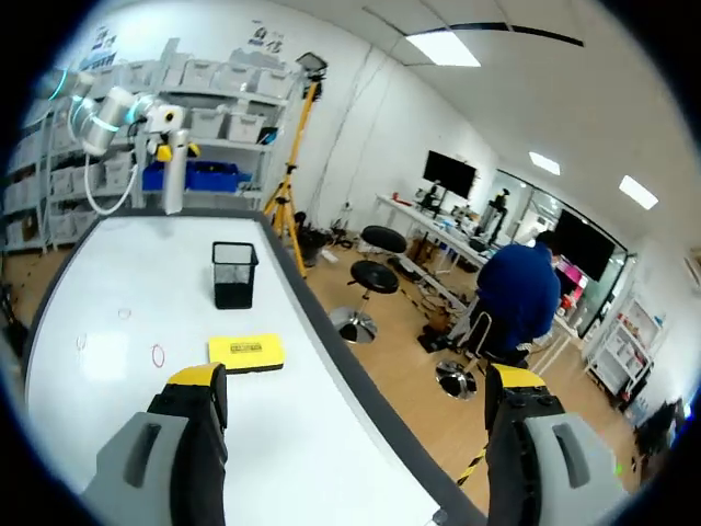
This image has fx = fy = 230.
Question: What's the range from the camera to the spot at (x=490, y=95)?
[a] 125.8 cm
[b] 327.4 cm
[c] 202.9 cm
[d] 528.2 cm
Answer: c

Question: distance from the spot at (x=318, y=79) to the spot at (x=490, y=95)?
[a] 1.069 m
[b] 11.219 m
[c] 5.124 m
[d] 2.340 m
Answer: d

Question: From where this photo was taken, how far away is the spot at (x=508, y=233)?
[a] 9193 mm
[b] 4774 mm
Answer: b

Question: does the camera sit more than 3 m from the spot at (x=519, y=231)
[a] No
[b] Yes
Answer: b

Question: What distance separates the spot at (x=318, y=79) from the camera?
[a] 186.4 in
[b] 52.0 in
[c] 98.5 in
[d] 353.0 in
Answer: b

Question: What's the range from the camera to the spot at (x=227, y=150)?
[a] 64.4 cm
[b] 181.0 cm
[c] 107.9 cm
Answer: b

